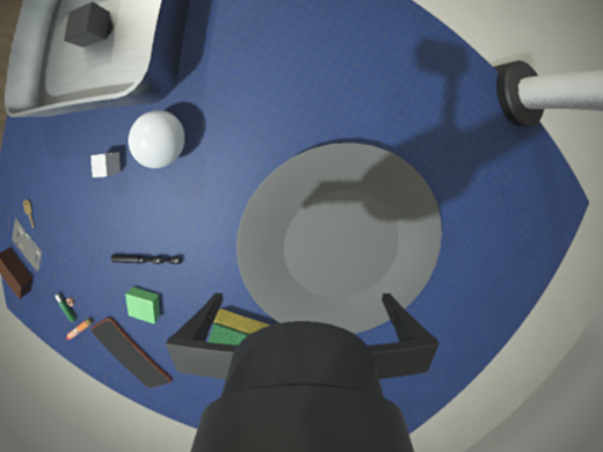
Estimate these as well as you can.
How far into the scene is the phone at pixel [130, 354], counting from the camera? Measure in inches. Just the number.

13.3

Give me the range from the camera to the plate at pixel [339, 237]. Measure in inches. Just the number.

11.4

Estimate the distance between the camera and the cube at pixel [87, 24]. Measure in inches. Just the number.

6.3

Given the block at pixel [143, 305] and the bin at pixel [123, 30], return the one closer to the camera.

bin

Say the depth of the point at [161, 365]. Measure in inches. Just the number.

14.0

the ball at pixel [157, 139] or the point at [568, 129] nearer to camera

ball at pixel [157, 139]

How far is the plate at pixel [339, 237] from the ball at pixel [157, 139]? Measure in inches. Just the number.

8.2

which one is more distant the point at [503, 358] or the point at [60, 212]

point at [503, 358]

